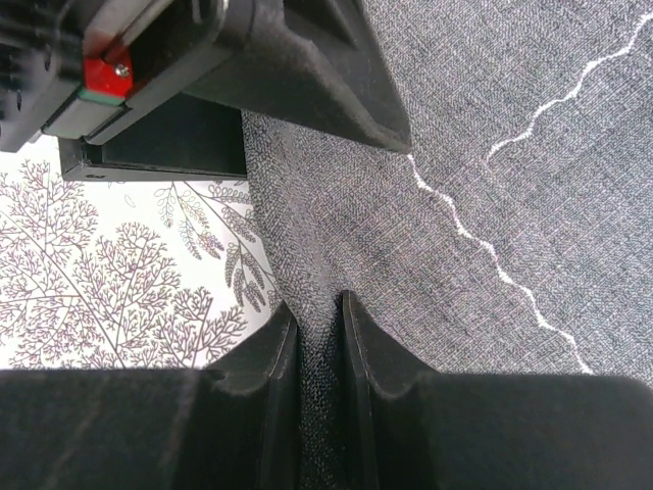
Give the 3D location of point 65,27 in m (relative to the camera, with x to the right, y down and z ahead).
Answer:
(-0.038, -0.032, 0.057)

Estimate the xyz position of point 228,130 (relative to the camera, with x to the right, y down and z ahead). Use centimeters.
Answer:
(-3.3, -4.0, 13.3)

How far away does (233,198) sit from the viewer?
0.532ft

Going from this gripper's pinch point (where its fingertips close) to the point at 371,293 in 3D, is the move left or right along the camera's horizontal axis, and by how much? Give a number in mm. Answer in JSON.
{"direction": "right", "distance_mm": 18}

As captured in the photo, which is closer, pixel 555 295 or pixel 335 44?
pixel 335 44

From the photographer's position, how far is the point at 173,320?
160 millimetres

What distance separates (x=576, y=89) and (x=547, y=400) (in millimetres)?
162

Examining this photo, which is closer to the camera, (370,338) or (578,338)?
(370,338)

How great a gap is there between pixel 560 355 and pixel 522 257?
0.039 meters

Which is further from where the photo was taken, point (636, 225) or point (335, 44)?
point (636, 225)

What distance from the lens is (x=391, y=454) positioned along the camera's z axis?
0.051 metres

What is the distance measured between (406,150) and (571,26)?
3.80 inches

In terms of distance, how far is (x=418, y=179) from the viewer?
0.151 meters

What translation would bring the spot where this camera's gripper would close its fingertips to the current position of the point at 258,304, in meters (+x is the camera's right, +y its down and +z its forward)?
(-0.026, 0.003, 0.010)

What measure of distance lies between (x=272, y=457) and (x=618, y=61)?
0.183 metres

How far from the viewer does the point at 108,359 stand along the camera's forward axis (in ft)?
0.525

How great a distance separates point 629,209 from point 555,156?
35 millimetres

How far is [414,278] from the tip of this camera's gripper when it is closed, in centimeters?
3.5

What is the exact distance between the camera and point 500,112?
6.05 inches

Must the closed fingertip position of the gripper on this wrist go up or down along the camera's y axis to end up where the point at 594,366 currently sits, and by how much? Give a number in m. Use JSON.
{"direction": "down", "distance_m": 0.025}

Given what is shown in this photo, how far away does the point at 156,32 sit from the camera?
0.198 ft

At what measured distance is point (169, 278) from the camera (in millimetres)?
161

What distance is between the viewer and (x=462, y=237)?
0.150 m

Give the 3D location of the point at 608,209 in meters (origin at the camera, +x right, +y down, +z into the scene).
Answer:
(0.109, -0.015, 0.153)

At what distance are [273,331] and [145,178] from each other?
0.213ft
